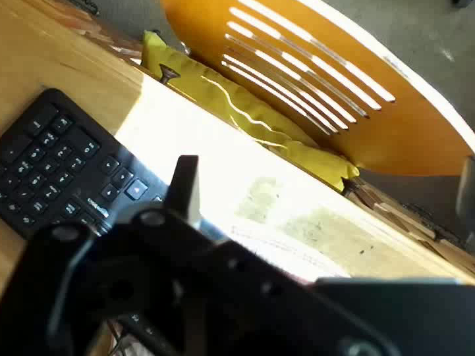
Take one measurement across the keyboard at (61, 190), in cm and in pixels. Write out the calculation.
True size ~ 13.8 cm
Edges: (21, 235), (111, 135)
Apparent size = sqrt((111 - 21)**2 + (235 - 135)**2) = 135 px
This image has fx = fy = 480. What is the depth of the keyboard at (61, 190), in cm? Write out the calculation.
Depth = focal length * true size / apparent size = 480 * 13.8 / 135 = 49.1 cm
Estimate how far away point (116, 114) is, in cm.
52.2
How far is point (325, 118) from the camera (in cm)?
69.3
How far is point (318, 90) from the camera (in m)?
0.615
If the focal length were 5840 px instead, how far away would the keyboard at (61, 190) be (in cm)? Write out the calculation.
Depth = focal length * true size / apparent size = 5840 * 13.8 / 135 = 597.0 cm
